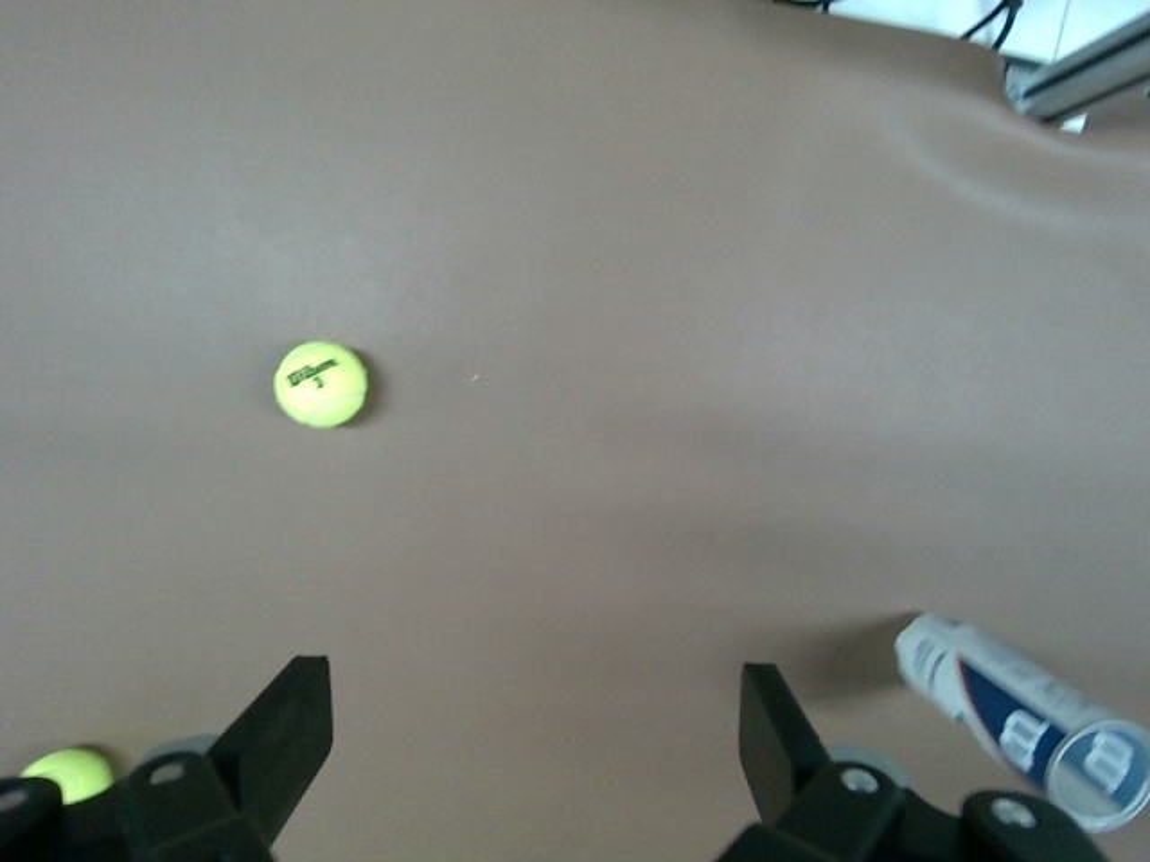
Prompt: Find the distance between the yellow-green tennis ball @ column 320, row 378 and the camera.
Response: 0.534 m.

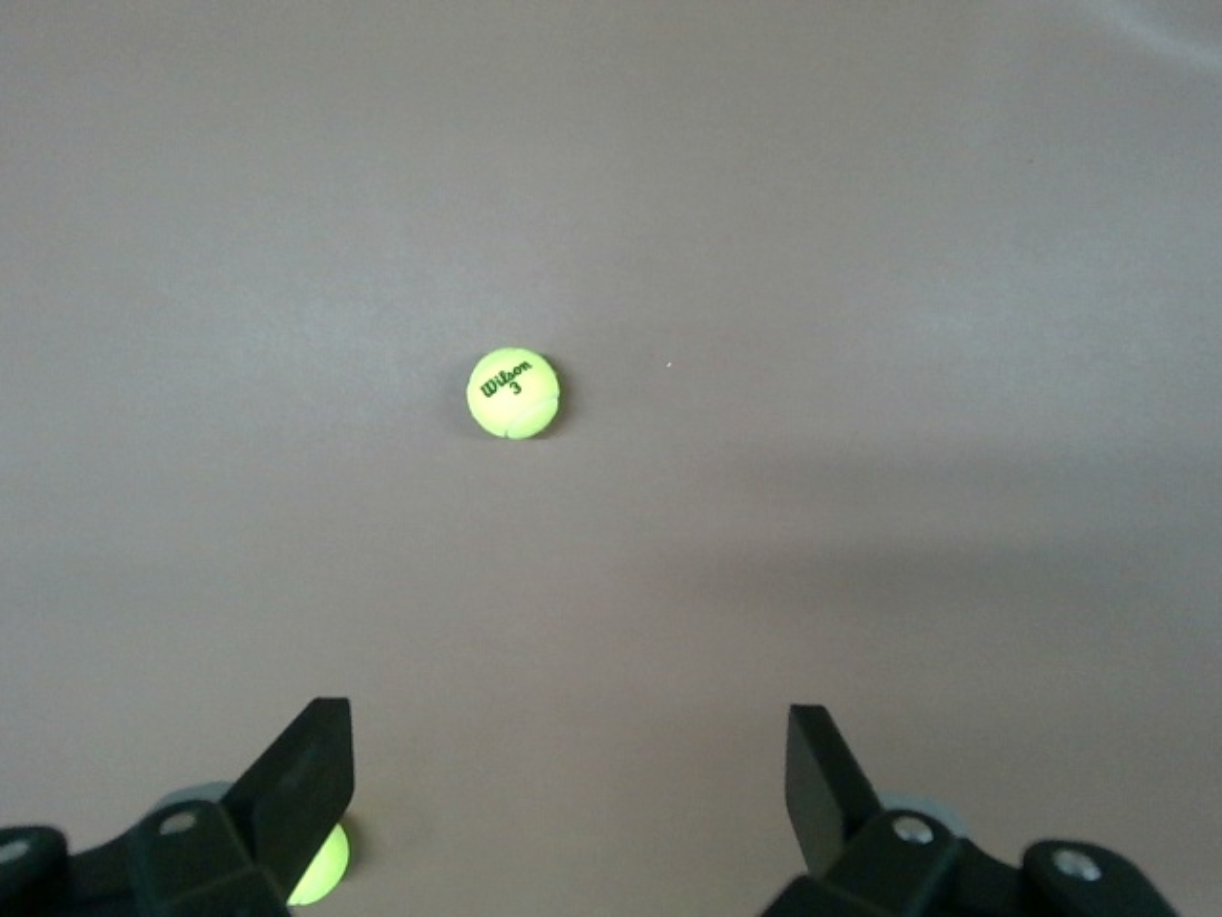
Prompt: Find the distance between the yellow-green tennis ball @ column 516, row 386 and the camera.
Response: 0.533 m.

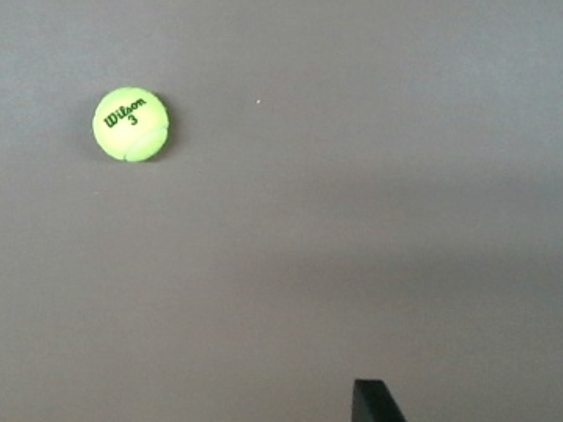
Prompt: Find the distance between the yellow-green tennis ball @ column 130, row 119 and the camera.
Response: 0.533 m.

